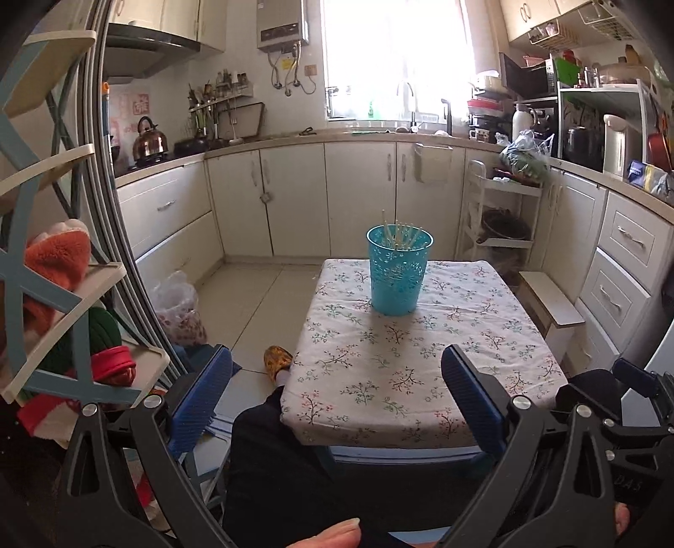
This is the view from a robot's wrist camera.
Query: what depth is the small worktop at (421,371) at
Reply in plain English.
Result: Around 0.397 m.
Query: distance from camera to the turquoise cup at (399,275)? Reply in plain English.
Result: About 0.473 m from the camera.
Query: Q: distance between the small worktop at (421,371) and point (509,226)? Reply in plain English.
Result: The distance is about 1.122 m.
Query: distance the turquoise cup at (399,275) and point (196,344)
Reply in plain English.
Result: It comes to 0.954 m.
Query: How much distance separates the camera from point (148,132)? Reply in plain English.
Result: Around 1.072 m.
Query: What's the range from the camera to point (509,226)? Reply in plain English.
Result: The depth is 1.114 m.
